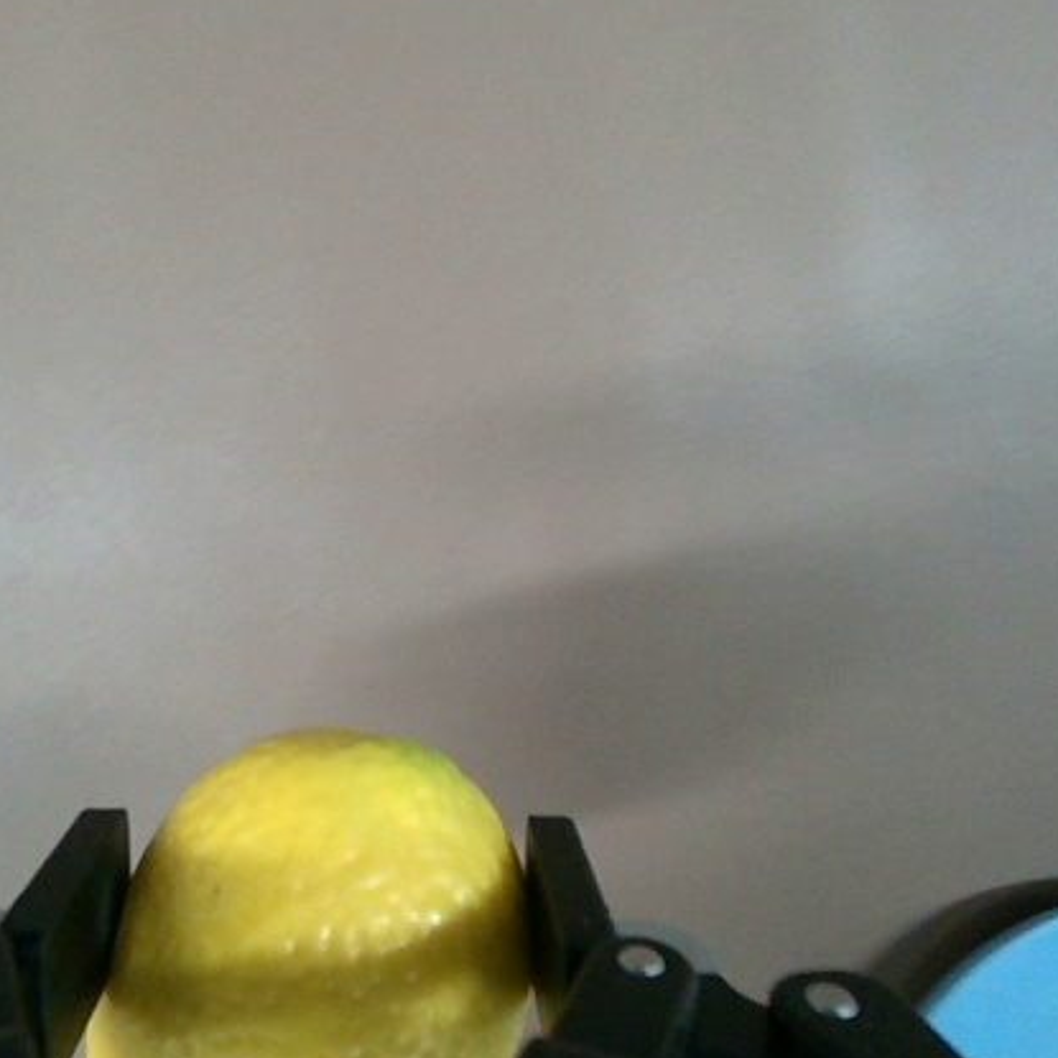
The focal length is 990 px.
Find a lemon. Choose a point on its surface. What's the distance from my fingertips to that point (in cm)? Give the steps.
Where the fingertips would meet: at (325, 886), depth ≈ 16.4 cm
Lemon: at (319, 926), depth ≈ 11.8 cm
Ahead = object depth - fingertip depth = 11.8 - 16.4 = -4.6 cm
Right of the fingertips ≈ 0.2 cm
Down from the fingertips ≈ -1.3 cm
Straight-line distance = √(ahead² + right² + down²) = √((-4.6)² + 0.2² + (-1.3)²) = 4.8 cm
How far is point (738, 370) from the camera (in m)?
0.33
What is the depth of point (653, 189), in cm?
32.5
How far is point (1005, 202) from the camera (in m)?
0.33
